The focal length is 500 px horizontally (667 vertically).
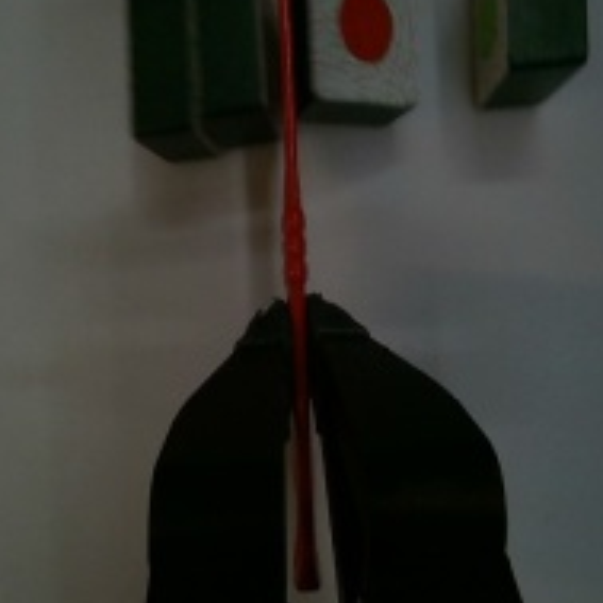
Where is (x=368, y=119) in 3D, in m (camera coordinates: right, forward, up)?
(0.022, 0.163, 0.045)

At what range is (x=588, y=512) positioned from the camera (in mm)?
172

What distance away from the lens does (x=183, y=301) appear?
18.6cm

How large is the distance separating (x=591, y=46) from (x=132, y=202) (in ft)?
0.548

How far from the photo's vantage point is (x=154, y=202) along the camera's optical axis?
186mm

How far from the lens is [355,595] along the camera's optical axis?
0.334 feet

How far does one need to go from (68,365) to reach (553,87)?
18.4 cm

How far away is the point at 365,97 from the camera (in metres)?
0.145

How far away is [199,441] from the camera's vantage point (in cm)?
7.9

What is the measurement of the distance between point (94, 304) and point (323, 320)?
4.33 inches

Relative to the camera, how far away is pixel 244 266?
0.600 feet

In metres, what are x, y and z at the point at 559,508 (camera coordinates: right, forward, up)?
(0.086, 0.173, -0.052)

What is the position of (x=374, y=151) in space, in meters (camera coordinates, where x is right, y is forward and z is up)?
(0.025, 0.175, 0.039)

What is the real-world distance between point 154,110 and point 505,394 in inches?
5.24

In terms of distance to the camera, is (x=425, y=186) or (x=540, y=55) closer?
(x=540, y=55)

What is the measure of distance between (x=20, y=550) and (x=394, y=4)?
204mm

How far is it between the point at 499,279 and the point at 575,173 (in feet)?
0.119

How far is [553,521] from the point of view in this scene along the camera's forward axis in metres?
0.173

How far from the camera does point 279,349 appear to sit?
0.110m

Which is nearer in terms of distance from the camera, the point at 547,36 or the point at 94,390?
the point at 547,36
